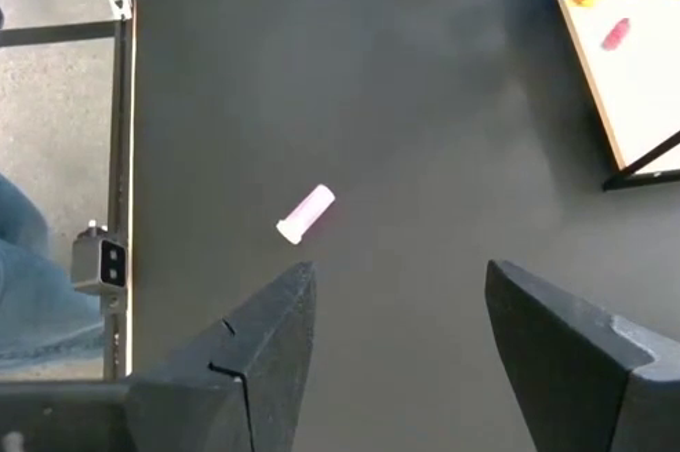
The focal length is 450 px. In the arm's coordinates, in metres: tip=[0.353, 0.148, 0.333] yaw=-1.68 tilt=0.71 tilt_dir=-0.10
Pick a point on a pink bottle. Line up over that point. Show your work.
Pink bottle: at (294, 225)
Going straight down, the gripper lands at: (383, 348)
Gap right in the picture ~ -0.088 m
Gap up in the picture ~ 0.116 m
Picture right, in the arm's axes = (cos(yaw), sin(yaw)) = (cos(-1.68), sin(-1.68)) = (-0.109, -0.994)
Picture up, in the arm's axes = (-sin(yaw), cos(yaw)) = (0.994, -0.109)
Move = gap right * picture right + gap up * picture up = -0.088 * (-0.109, -0.994) + 0.116 * (0.994, -0.109) = (0.125, 0.075) m
New position = tip + move = (0.353, 0.148) + (0.125, 0.075) = (0.478, 0.223) m
Distance to move = sqrt(0.125**2 + 0.075**2) = 0.146 m
Lined up before the move (within 0.02 m)? 0.146 >= 0.02, so no
